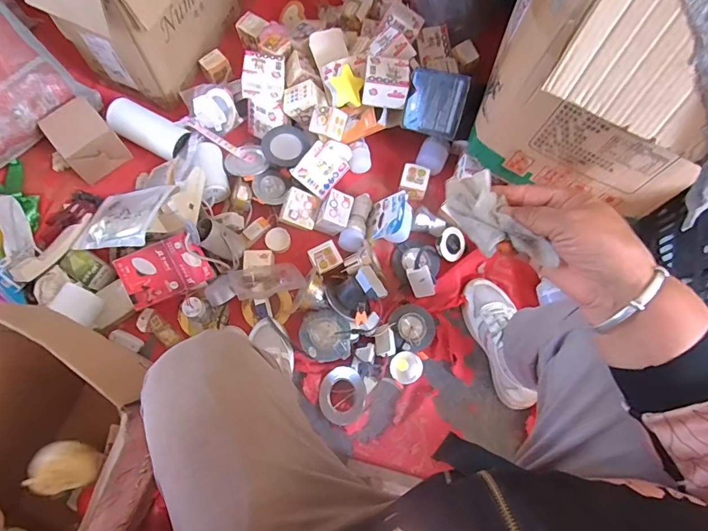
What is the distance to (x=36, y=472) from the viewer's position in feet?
1.500

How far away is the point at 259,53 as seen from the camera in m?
0.894

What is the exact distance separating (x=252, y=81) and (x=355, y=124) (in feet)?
0.733

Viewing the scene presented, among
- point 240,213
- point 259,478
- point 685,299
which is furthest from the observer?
point 240,213

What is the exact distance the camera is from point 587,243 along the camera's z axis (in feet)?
1.034

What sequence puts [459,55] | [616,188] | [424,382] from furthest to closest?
[459,55]
[424,382]
[616,188]

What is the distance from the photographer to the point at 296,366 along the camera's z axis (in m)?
0.804

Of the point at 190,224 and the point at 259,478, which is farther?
the point at 190,224

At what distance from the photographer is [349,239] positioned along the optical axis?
33.61 inches

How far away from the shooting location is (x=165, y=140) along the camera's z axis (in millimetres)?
910

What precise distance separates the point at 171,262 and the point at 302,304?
25.5 cm

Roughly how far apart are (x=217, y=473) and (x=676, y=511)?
0.302m

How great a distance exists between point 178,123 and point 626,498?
0.953m

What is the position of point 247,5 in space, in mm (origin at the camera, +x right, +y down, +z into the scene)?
(-294, -706, 1174)

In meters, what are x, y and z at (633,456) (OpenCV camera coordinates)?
(0.228, 0.157, 0.356)

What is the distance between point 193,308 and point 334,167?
37.6cm

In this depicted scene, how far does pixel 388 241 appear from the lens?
0.890 meters

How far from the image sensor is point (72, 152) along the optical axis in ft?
2.811

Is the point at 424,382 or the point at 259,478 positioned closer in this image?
the point at 259,478

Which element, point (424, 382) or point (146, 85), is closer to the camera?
point (424, 382)

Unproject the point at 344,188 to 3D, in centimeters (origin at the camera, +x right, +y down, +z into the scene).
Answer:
(-2.3, -16.5, 92.5)

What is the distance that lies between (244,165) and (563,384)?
28.01 inches

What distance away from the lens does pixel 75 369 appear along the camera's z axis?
44.5 cm
